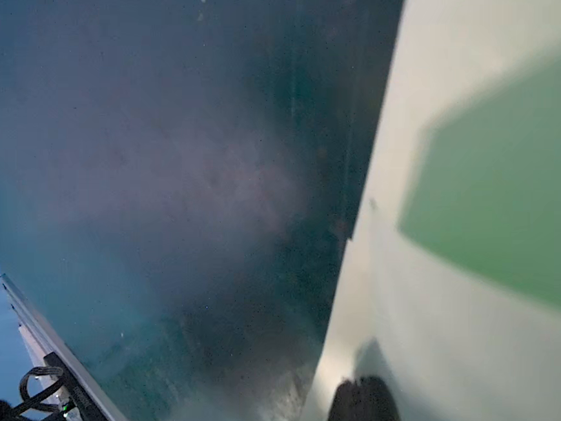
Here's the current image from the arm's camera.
Q: Which one's further back, point (319, 333) or point (500, 312)? Tell me briefly.
A: Of the two, point (319, 333) and point (500, 312), the farther is point (319, 333).
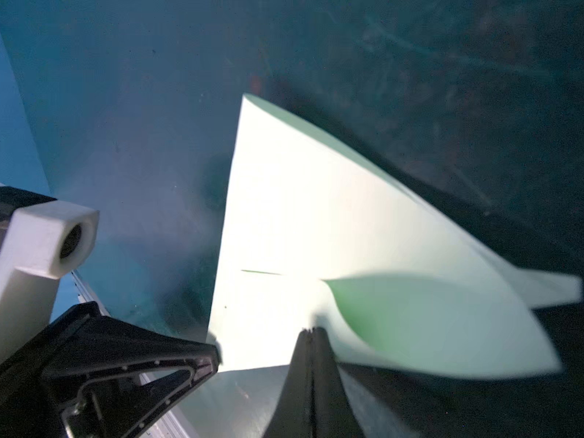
Q: Which one's further back, point (70, 225) or point (281, 95)? Tell me briefly.
A: Of the two, point (70, 225) and point (281, 95), the farther is point (70, 225).
